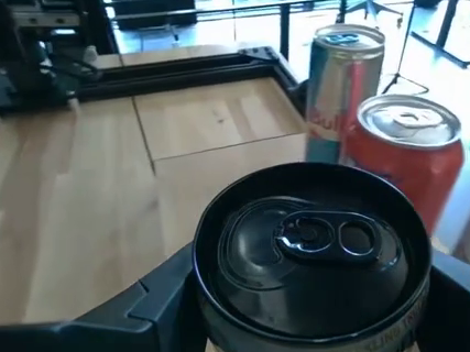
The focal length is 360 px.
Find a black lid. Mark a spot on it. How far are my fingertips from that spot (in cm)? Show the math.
Where the fingertips would meet: pixel (314, 251), depth ≈ 10.9 cm
Black lid: pixel (303, 249), depth ≈ 7.7 cm
Forward = object depth − fingertip depth = 7.7 − 10.9 = -3.2 cm
Right of the fingertips ≈ -0.5 cm
Down from the fingertips ≈ -0.6 cm
Distance = √(forward² + right² + down²) = √((-3.2)² + (-0.5)² + (-0.6)²) = 3.3 cm
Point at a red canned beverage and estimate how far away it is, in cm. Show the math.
Pixel: (401, 141)
Opposite edges: (358, 108), (453, 182)
Apparent span = √((453 − 358)² + (182 − 108)²) = 120 px
True span ≈ 6.2 cm
Depth = focal length × true span ÷ apparent span = 360 × 6.2 ÷ 120 = 18.6 cm
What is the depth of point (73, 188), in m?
0.40
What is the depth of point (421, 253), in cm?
8.0
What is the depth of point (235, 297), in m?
0.07
